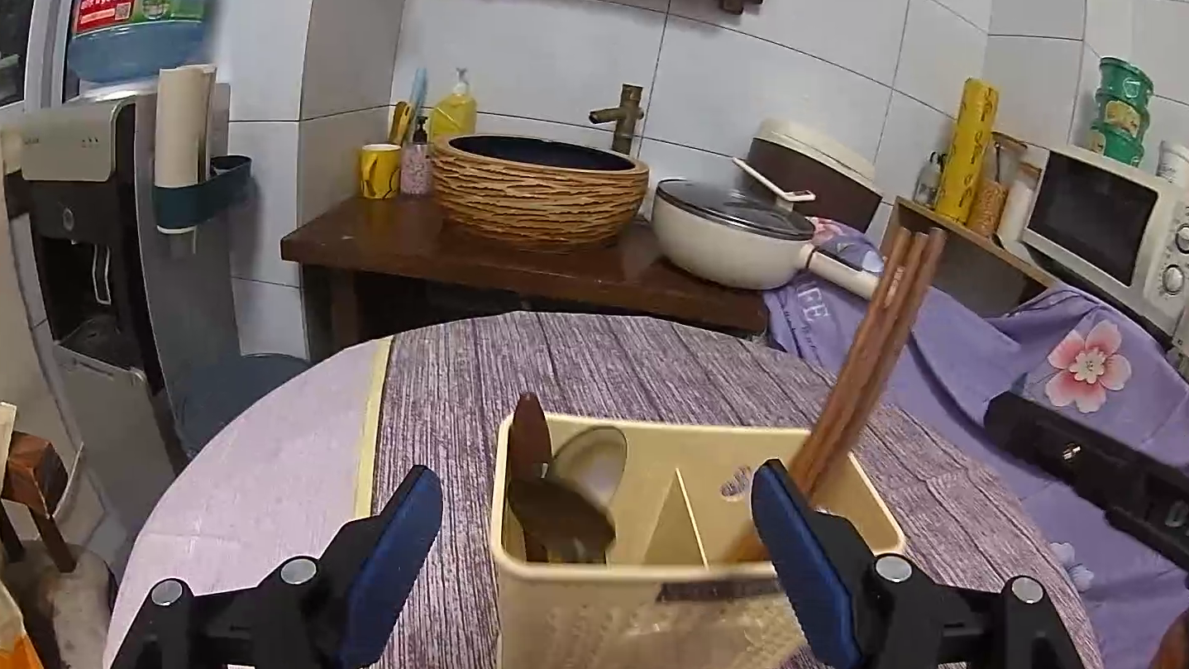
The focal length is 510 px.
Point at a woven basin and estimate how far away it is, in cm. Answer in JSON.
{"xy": [541, 193], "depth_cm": 71.2}
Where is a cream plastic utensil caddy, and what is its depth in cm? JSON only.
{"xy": [639, 637], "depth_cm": 14.9}
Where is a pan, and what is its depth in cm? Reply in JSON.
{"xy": [730, 244], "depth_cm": 73.7}
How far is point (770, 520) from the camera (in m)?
0.102
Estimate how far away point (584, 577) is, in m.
0.126
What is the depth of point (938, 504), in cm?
38.9
